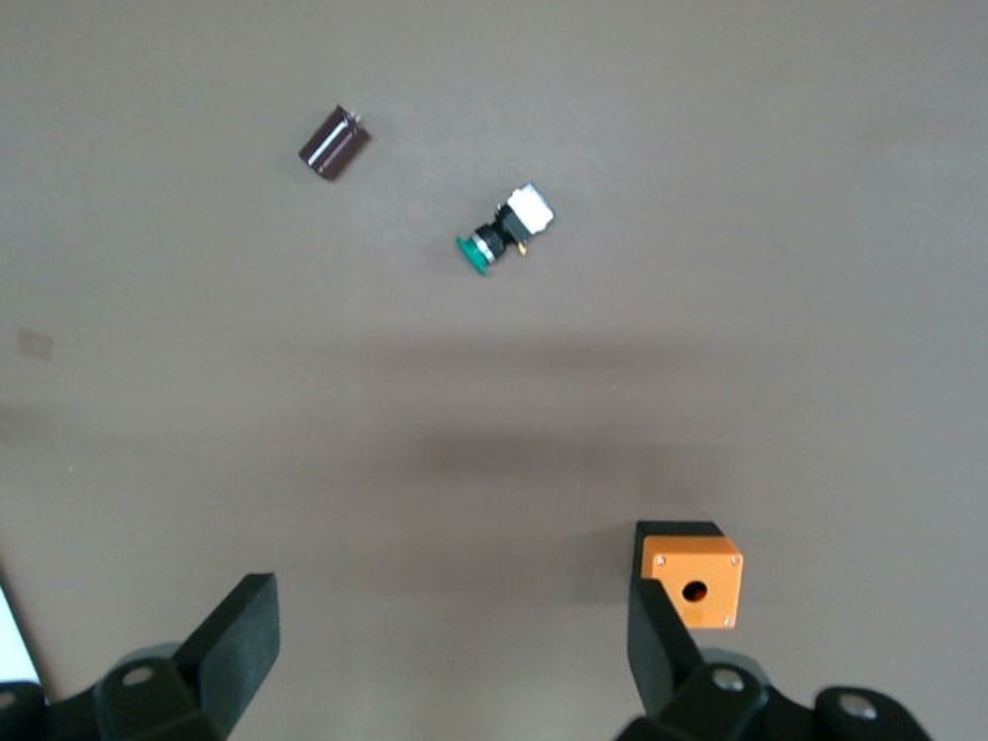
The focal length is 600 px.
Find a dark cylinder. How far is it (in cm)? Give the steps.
Location: (334, 142)
Edges: (312, 169), (357, 116)
Size in the image = √((357 - 312)² + (169 - 116)²) = 70 px
Actual size ≈ 5.4 cm
Distance = focal length · actual size / size in the image = 600 · 5.4 / 70 = 46.3 cm
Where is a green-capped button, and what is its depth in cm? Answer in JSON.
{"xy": [504, 233], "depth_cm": 48.5}
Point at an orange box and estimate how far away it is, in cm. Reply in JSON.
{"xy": [695, 576], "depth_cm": 51.4}
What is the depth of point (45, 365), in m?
0.53
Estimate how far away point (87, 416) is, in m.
0.54
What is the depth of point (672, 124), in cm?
48.8
